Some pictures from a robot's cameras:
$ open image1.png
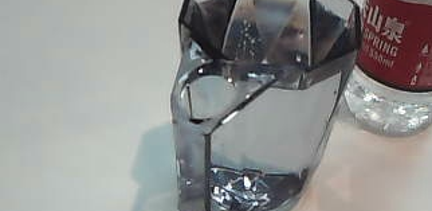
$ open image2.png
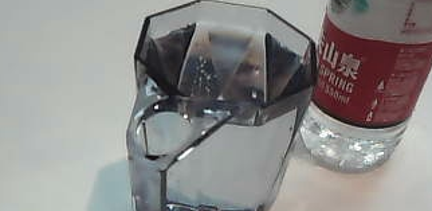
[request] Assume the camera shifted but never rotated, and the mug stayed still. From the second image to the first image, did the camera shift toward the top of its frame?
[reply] no
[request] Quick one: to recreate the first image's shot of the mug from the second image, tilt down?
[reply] yes
